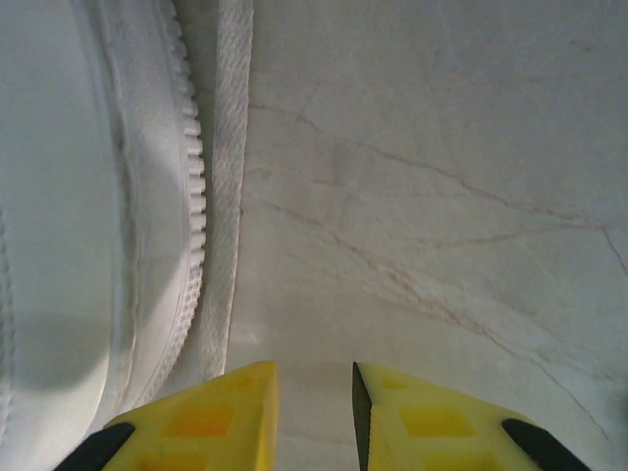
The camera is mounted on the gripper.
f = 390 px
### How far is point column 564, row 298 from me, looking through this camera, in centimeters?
About 9.5 cm

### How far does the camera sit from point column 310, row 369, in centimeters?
About 11.0 cm

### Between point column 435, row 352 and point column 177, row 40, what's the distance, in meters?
About 0.104 m

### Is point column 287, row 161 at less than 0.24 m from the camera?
Yes

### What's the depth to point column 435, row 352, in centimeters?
About 10.3 cm

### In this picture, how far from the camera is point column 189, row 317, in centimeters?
About 10.9 cm

